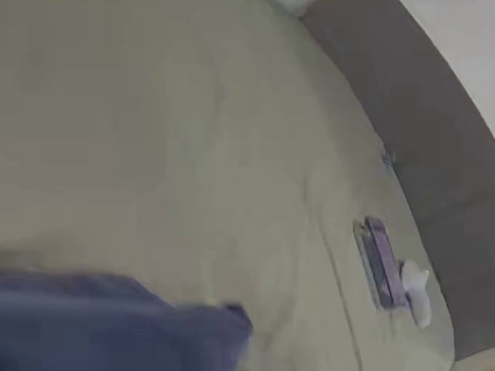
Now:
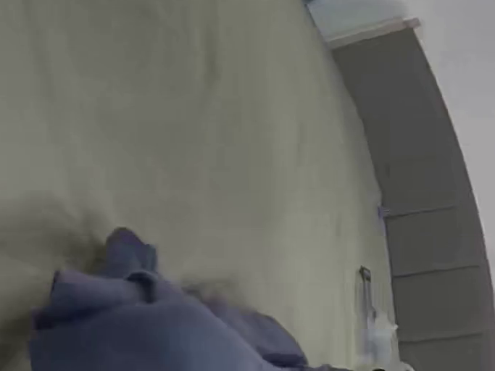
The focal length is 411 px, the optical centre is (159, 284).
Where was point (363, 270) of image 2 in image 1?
[369, 221]
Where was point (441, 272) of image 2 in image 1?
[466, 203]
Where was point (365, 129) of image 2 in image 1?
[351, 82]
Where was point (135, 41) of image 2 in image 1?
out of view
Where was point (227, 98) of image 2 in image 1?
[59, 93]
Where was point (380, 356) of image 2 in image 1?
[417, 308]
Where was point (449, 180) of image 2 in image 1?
[449, 106]
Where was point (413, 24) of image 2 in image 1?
out of view
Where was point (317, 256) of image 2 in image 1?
[252, 212]
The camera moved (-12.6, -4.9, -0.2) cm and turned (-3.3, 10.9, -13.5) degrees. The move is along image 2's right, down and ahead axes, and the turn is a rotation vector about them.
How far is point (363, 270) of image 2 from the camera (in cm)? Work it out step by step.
In image 1: (369, 221)
Lens distortion: too large to triangulate
Estimated depth: about 71.0 cm
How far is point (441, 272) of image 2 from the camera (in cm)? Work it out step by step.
In image 1: (466, 203)
Lens distortion: too large to triangulate
Estimated depth: about 86.1 cm
